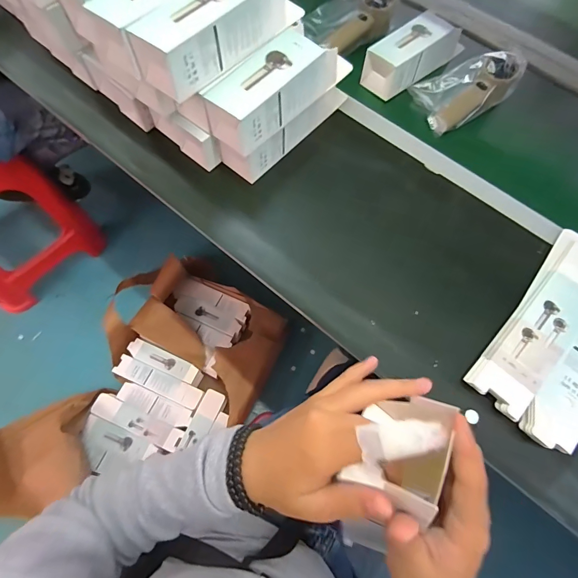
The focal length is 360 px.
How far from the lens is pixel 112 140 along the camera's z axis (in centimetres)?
53.1

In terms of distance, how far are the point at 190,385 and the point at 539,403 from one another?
87.7 cm

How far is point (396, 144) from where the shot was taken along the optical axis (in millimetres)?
562

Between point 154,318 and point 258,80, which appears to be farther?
point 154,318

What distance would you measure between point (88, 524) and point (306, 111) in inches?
20.99

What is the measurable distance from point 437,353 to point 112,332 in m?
0.906

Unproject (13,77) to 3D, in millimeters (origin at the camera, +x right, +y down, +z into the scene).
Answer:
(-474, -363, 616)

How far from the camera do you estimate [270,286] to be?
483 mm

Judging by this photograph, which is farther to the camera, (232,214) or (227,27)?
(232,214)

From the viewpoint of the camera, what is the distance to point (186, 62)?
14.85 inches

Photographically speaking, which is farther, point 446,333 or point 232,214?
point 232,214

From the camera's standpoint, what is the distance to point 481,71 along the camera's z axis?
1.876 feet

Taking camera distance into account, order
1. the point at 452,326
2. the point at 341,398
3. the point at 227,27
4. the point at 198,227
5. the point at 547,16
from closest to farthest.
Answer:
1. the point at 341,398
2. the point at 227,27
3. the point at 452,326
4. the point at 198,227
5. the point at 547,16

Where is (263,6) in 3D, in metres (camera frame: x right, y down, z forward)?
(-0.030, -0.330, 0.419)

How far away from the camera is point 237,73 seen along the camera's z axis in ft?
1.398

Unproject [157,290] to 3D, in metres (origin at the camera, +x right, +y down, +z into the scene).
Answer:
(-0.396, 0.005, 1.076)

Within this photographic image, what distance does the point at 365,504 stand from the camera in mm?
205

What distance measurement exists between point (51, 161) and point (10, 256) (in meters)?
0.573

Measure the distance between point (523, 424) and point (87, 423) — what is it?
1.012 metres

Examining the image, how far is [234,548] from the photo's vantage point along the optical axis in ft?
1.293

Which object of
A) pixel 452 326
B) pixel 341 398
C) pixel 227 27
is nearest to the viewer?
pixel 341 398

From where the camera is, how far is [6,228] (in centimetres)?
130.9

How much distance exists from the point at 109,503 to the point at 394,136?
0.588 m
